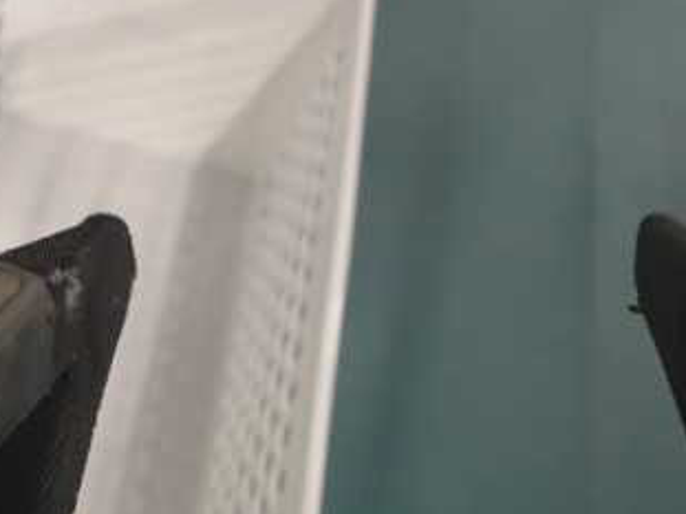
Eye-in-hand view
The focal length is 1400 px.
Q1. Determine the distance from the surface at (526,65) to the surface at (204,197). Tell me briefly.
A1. My estimate is 0.19 meters.

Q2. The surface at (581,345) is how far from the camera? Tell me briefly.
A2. Roughly 0.57 meters from the viewpoint.

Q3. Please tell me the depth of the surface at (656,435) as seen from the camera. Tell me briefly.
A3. Maybe 0.55 meters.

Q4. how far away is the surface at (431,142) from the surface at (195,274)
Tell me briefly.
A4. Around 0.13 meters, point to point.

